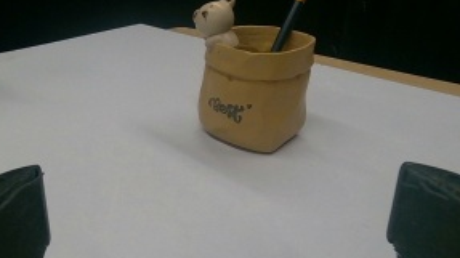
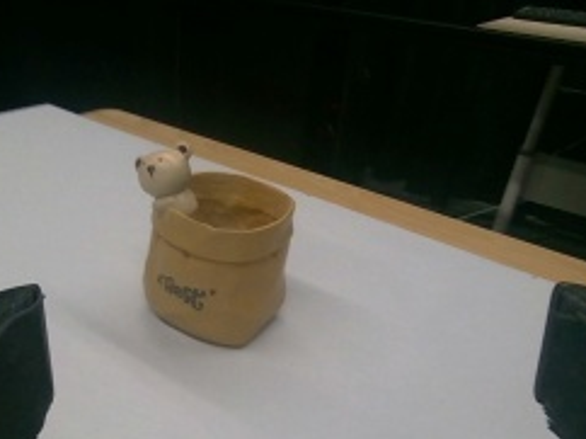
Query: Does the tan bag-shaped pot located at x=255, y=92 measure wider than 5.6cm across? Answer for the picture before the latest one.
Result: yep
